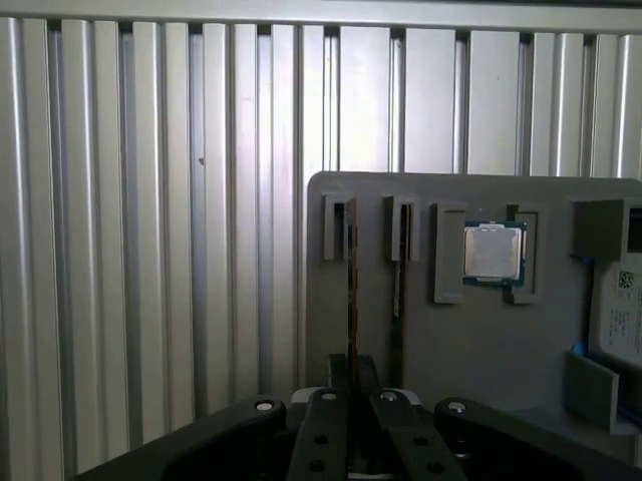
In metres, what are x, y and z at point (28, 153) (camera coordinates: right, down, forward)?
(-0.170, -0.053, 0.227)

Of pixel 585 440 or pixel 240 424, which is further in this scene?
pixel 585 440

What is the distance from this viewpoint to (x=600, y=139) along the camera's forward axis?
0.24m

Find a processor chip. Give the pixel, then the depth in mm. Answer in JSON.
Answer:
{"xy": [493, 253], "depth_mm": 226}

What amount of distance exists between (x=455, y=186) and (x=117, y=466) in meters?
0.21

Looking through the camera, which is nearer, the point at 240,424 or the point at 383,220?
the point at 240,424

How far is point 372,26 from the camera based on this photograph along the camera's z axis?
0.763 ft

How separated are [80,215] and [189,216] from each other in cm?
6.3

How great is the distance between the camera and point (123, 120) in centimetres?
22.9

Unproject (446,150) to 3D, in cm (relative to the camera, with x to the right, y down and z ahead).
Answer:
(7.5, -5.6, 23.7)

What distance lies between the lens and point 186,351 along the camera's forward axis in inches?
9.31

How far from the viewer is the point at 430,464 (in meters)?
0.08

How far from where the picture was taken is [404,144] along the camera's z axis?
236 millimetres

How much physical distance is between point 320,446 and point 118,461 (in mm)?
42

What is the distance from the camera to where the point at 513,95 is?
237 mm

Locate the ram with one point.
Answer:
[351,292]

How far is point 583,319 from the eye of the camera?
0.785 ft

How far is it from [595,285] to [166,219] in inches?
10.05
